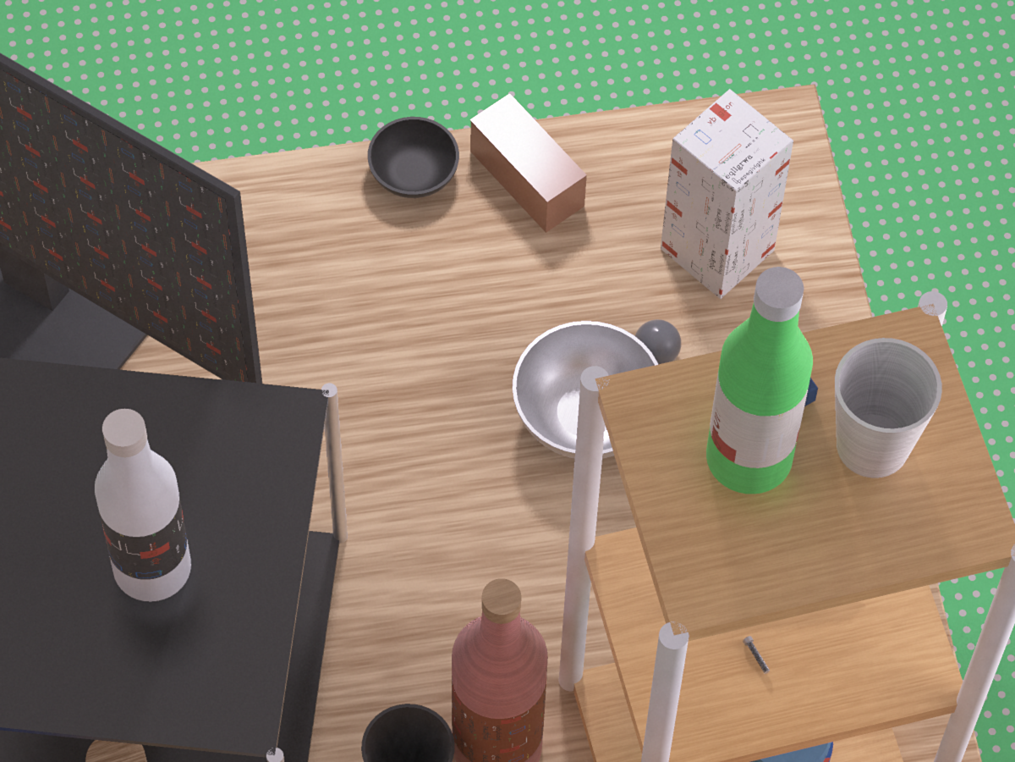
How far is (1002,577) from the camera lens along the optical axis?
215.3cm

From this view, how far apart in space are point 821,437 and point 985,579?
1341 millimetres

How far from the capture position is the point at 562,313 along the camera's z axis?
282.6 cm

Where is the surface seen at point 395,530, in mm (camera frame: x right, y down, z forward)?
(-98, 130, 2721)

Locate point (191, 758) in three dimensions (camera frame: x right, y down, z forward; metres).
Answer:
(-0.264, 0.315, 2.612)

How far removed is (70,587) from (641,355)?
0.611 meters

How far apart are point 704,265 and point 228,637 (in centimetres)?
65.7

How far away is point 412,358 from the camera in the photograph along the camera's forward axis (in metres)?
2.802

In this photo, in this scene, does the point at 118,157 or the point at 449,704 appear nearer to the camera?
the point at 118,157

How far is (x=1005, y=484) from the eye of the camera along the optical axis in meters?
3.508

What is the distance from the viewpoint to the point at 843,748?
2.613 m

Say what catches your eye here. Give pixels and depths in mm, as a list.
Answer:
- bowl (413, 157): 2898 mm
- box (725, 193): 2689 mm

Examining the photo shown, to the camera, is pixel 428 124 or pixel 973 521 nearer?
pixel 973 521

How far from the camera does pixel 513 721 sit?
2.487 m

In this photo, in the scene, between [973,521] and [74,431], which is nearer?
[973,521]

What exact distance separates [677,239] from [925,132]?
3.243 ft

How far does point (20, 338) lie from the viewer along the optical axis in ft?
9.168

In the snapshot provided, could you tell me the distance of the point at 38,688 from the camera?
2.355 metres
